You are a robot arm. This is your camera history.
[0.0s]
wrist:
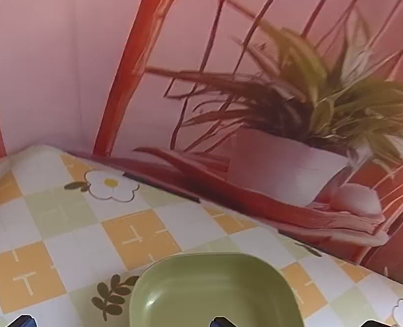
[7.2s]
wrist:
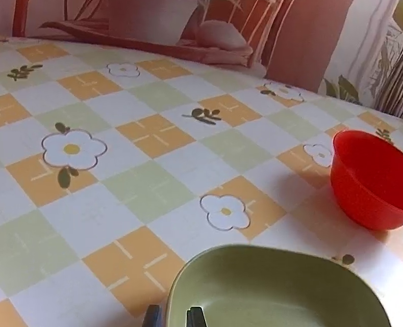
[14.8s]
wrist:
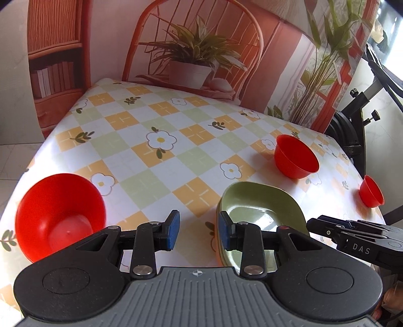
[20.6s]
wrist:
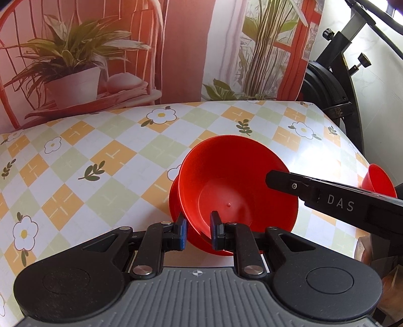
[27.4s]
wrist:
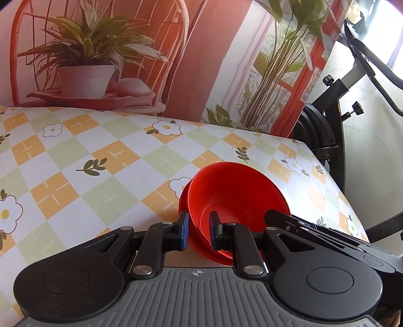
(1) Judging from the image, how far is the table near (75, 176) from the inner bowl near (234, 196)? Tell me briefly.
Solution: Looks like 0.216 m.
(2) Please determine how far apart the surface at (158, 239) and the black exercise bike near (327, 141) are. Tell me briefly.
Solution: It comes to 0.799 m.
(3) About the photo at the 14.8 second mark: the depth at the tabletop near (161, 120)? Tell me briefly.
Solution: Close to 0.391 m.
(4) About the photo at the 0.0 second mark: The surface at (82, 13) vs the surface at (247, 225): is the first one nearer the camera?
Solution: Yes.
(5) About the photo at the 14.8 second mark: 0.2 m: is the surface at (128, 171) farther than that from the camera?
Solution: Yes.
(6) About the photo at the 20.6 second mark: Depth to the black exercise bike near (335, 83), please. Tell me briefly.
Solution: It's 0.525 m away.
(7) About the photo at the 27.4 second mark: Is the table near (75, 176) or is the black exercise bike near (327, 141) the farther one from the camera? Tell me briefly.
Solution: The black exercise bike, by depth.
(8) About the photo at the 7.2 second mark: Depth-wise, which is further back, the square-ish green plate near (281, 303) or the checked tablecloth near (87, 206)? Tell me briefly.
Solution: The checked tablecloth is further.
